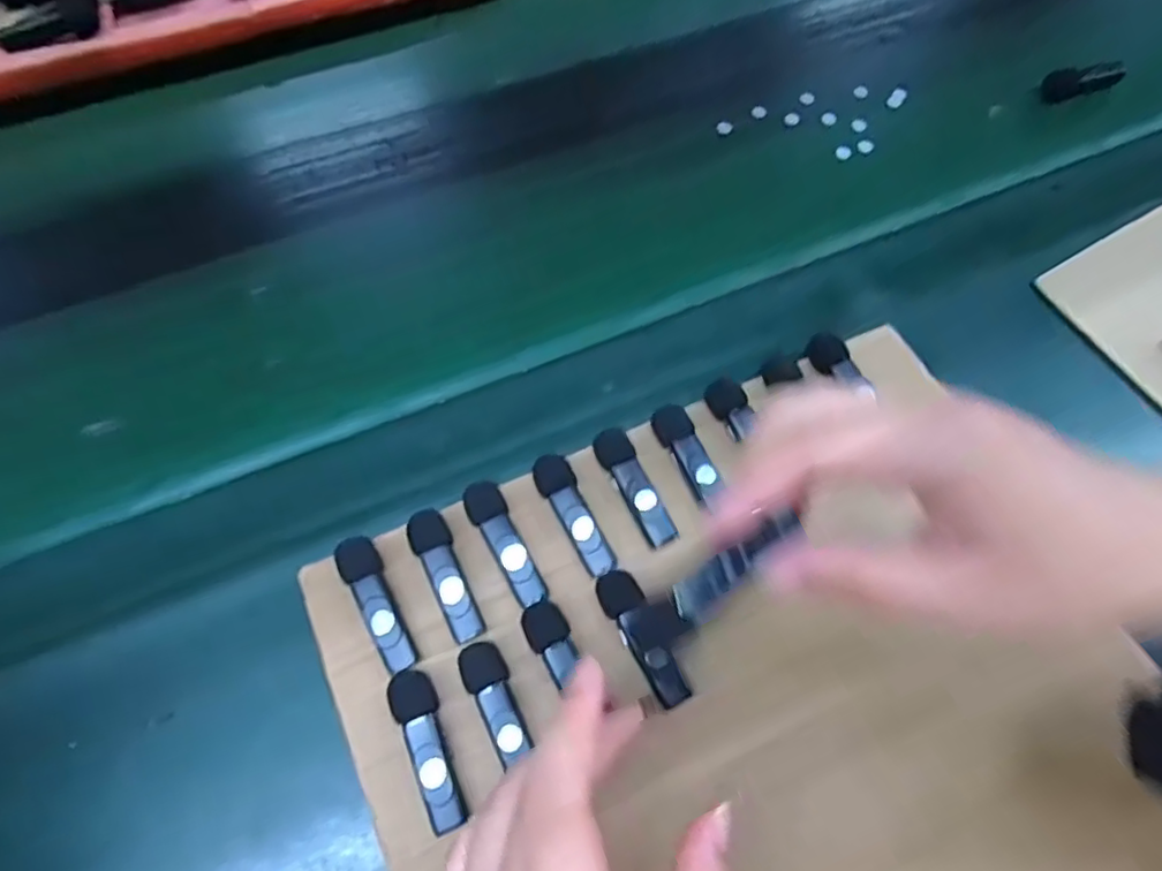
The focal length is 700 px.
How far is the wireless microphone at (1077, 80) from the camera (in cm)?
51.0
